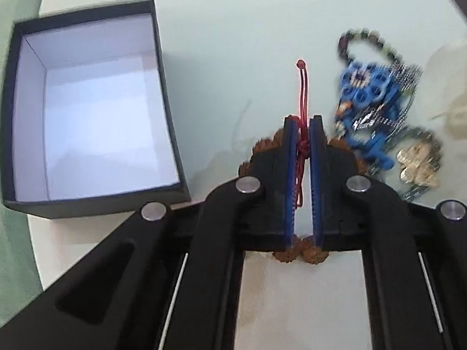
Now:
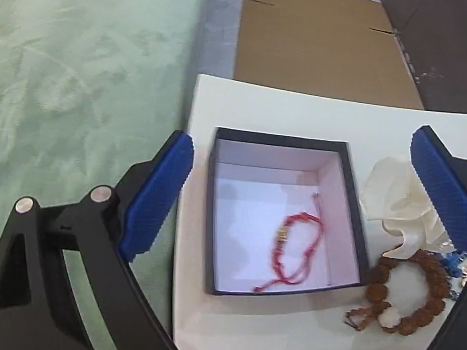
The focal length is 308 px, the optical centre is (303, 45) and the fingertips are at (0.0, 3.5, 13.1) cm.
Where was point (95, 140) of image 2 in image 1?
out of view
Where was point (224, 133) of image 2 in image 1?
[27, 26]
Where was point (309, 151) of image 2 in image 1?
[129, 20]
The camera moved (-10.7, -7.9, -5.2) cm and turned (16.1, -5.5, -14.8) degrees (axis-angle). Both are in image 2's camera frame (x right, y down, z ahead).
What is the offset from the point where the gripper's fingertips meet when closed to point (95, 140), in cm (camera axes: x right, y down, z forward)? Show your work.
Same point in image 1: out of view, so can't triangulate
Estimated depth ≈ 21.3 cm
Right of the camera ≈ -18.0 cm
Down from the camera ≈ 8.2 cm
Offset = (right, down, depth) - fingertips = (-18.0, 8.2, 21.3) - (0.0, 3.5, 13.1) = (-18.0, 4.7, 8.2) cm
Between the fingers? no
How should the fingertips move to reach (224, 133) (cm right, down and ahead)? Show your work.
Same point in image 1: (27, 26)
Lens distortion: too large to triangulate
Estimated depth ≈ 21.2 cm
Right of the camera ≈ -5.7 cm
Down from the camera ≈ 6.3 cm
Offset = (right, down, depth) - fingertips = (-5.7, 6.3, 21.2) - (0.0, 3.5, 13.1) = (-5.7, 2.8, 8.1) cm
Between the fingers? no
